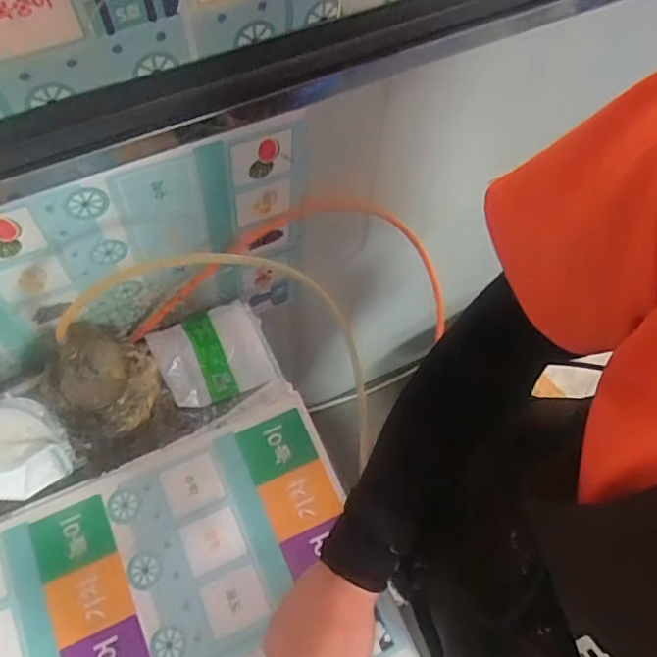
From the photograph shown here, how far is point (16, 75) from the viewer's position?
416 millimetres

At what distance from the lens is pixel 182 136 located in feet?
1.740

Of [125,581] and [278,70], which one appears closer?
[278,70]

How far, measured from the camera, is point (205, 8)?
1.430 ft

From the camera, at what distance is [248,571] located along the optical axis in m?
0.669

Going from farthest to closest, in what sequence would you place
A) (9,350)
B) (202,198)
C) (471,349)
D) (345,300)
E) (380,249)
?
(345,300)
(380,249)
(9,350)
(202,198)
(471,349)

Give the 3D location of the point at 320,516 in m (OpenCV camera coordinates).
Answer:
(-0.010, 0.229, 0.700)

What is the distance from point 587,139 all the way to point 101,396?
21.14 inches

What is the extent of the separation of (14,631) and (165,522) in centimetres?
19.1

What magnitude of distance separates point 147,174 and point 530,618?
0.496m

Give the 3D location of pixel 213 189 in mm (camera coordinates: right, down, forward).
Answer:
(-124, -149, 616)

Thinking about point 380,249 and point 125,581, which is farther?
point 380,249

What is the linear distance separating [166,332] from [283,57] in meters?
0.411

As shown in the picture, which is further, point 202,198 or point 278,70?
point 202,198

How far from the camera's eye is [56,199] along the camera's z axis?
1.726 feet

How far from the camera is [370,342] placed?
1334 millimetres

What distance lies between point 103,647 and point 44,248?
439 millimetres

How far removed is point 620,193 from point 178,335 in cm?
62.5

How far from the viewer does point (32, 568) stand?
66.2cm

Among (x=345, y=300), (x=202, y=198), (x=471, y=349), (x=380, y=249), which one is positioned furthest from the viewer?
(x=345, y=300)

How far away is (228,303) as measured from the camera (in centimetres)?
82.0

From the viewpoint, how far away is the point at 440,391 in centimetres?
51.1

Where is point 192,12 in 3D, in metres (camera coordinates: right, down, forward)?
(-0.103, -0.239, 0.434)
